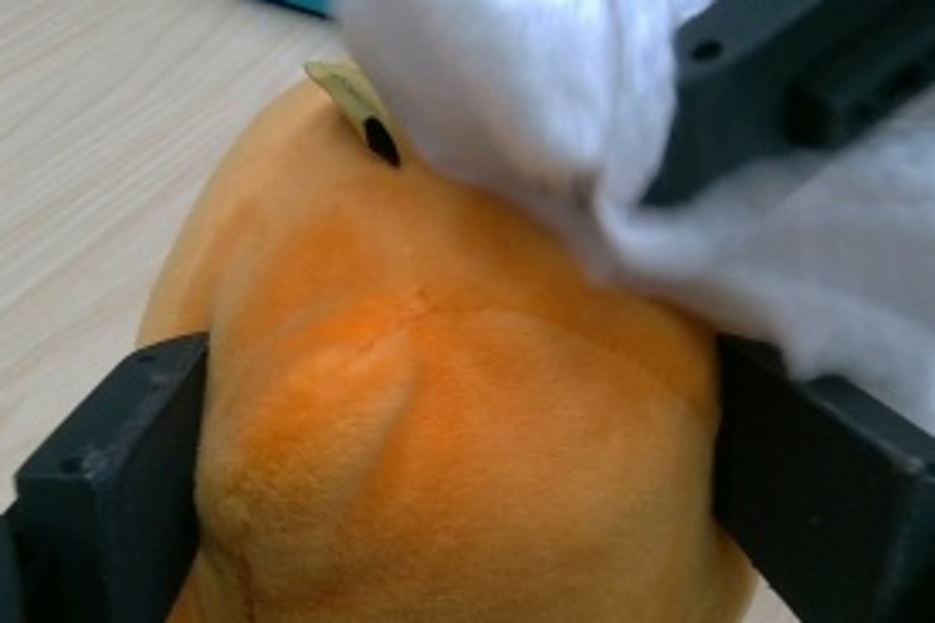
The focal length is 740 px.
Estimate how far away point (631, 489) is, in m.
0.075
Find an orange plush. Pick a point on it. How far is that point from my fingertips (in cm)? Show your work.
Where the fingertips would meet: pixel (458, 381), depth ≈ 11.4 cm
Orange plush: pixel (472, 573), depth ≈ 7.1 cm
Ahead = object depth − fingertip depth = 7.1 − 11.4 = -4.3 cm
Right of the fingertips ≈ -0.2 cm
Down from the fingertips ≈ 1.6 cm
Total distance = √(ahead² + right² + down²) = √((-4.3)² + (-0.2)² + 1.6²) = 4.6 cm
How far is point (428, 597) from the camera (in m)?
0.072
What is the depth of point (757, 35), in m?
0.067
